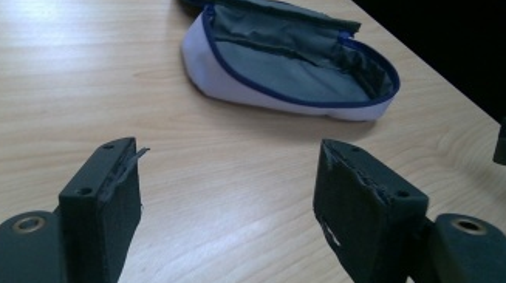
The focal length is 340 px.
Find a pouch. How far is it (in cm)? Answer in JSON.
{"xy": [290, 65], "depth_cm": 36.6}
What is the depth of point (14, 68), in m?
0.251
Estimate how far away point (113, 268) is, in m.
0.085
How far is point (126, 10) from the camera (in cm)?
34.8
